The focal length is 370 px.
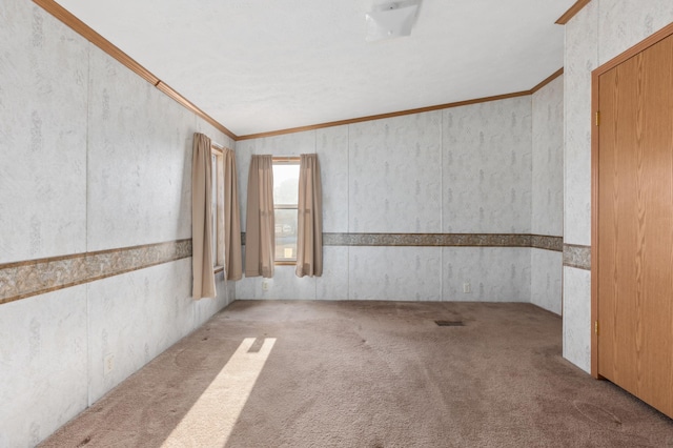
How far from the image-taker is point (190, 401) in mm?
2441

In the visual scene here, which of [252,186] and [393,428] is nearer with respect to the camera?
[393,428]

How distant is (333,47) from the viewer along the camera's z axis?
307cm

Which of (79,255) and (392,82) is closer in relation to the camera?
(79,255)

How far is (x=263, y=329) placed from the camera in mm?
4016

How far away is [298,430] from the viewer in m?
2.09

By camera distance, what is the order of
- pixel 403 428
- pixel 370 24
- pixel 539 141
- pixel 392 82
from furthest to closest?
pixel 539 141 → pixel 392 82 → pixel 370 24 → pixel 403 428

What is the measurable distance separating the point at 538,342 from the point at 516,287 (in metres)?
1.80

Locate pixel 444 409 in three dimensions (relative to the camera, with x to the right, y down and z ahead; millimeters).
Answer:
(679, 1169, 2316)

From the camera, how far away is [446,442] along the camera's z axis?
1.98 meters

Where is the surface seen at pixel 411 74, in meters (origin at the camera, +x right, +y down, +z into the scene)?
(0.80, -1.59, 3.91)

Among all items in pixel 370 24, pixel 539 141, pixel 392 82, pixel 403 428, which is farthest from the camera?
pixel 539 141

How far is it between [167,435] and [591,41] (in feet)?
13.0

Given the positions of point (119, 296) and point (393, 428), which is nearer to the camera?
point (393, 428)

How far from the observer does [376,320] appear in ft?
14.4

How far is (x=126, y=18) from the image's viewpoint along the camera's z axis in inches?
90.7

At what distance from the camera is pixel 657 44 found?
2.22 m

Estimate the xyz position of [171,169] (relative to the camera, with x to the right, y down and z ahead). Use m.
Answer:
(-1.59, -0.52, 3.56)

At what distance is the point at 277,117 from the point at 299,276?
2201 mm

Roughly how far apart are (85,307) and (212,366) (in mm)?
1091

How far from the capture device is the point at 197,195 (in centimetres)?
391

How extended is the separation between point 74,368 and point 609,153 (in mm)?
3844

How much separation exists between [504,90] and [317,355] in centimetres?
419
